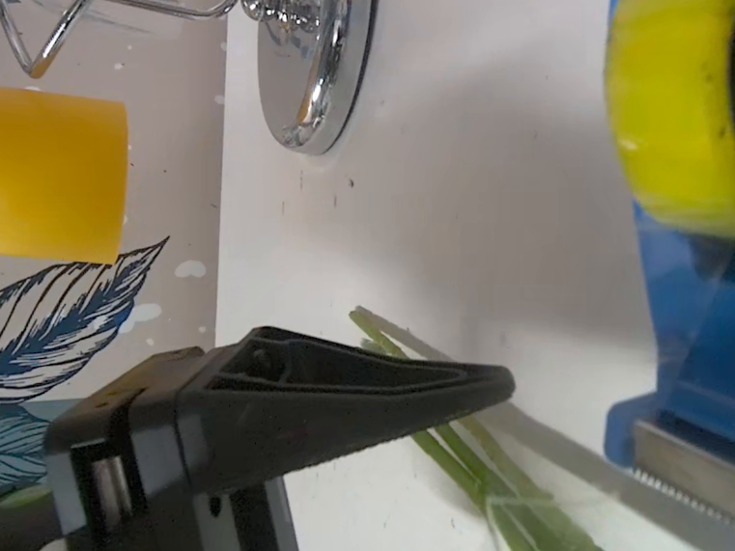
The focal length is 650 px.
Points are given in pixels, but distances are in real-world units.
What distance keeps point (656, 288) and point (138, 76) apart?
650 millimetres

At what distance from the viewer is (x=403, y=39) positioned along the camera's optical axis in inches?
11.76

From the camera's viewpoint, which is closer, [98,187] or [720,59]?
[720,59]

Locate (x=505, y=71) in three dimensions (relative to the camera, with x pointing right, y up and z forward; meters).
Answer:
(0.049, 0.067, 0.221)

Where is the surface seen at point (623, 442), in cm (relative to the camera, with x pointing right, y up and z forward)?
(4.6, -2.8, 10.8)

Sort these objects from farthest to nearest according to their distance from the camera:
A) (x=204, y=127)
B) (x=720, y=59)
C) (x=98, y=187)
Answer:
1. (x=204, y=127)
2. (x=98, y=187)
3. (x=720, y=59)

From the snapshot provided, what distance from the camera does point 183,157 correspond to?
0.70 m

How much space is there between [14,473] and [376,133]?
0.52m

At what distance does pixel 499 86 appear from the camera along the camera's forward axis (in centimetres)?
22.4

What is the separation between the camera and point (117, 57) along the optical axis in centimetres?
67.8

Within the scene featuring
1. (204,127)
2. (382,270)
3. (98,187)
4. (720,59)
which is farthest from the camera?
(204,127)

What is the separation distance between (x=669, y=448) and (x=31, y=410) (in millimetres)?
672

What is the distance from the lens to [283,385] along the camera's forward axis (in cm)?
17.0

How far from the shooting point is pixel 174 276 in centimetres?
70.7

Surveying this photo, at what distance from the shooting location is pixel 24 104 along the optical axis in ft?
1.18

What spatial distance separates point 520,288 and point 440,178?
0.227ft

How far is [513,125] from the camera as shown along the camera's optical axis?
21.6 centimetres

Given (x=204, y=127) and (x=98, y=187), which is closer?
(x=98, y=187)

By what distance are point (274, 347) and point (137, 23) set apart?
1.867 feet

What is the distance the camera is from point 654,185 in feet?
0.29

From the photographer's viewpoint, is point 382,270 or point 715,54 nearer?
point 715,54

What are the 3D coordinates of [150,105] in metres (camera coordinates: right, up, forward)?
(-0.197, 0.153, 0.690)

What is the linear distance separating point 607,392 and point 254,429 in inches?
3.61
